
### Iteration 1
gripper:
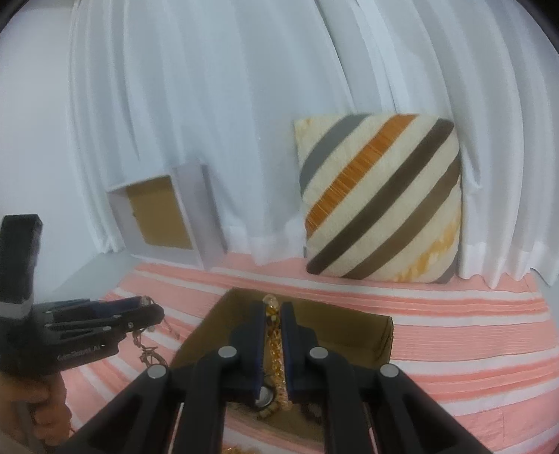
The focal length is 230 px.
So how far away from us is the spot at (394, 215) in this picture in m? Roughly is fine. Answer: 0.42
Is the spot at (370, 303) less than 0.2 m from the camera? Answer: no
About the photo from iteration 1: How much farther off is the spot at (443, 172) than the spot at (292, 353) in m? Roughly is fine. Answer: 0.31
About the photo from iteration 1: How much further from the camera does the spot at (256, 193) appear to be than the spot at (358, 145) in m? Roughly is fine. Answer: 0.12

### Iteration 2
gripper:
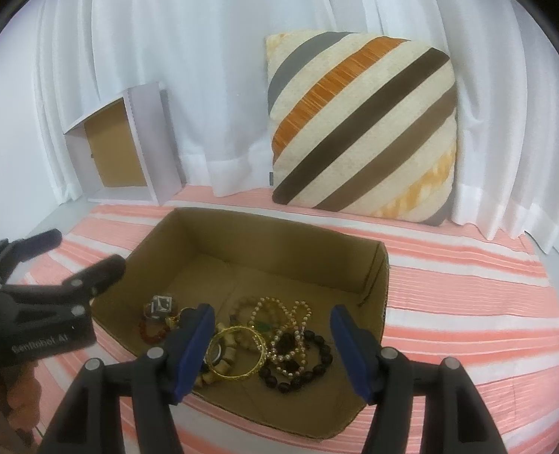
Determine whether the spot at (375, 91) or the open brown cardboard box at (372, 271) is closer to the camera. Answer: open brown cardboard box at (372, 271)
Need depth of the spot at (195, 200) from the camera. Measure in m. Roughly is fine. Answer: 0.52
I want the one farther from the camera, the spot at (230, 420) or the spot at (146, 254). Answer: spot at (146, 254)
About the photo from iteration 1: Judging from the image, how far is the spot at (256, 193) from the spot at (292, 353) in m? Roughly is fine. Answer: 0.50
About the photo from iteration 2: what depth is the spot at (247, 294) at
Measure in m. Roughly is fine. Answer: 0.29
